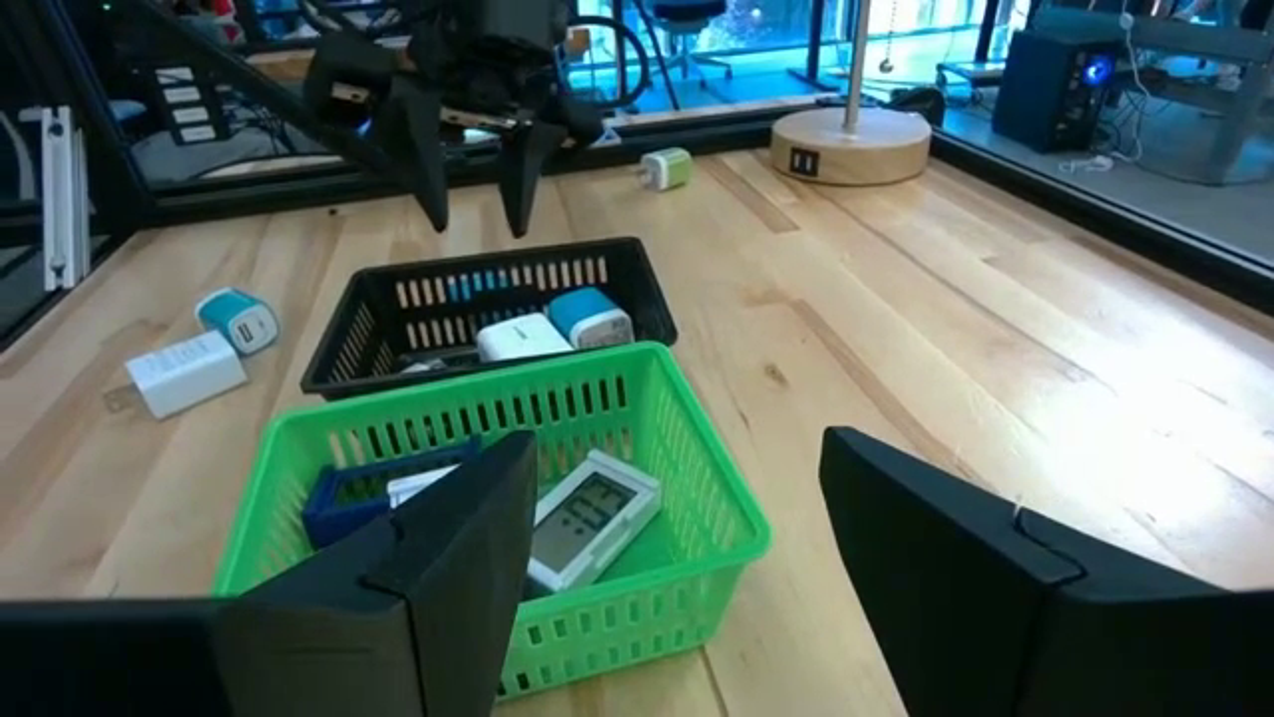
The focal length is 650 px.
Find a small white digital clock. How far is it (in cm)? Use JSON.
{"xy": [600, 506], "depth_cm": 24.8}
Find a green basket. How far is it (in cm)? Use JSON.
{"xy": [600, 399], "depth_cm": 26.6}
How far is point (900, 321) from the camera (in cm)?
37.2
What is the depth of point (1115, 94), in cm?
294.4
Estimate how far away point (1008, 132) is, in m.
3.16
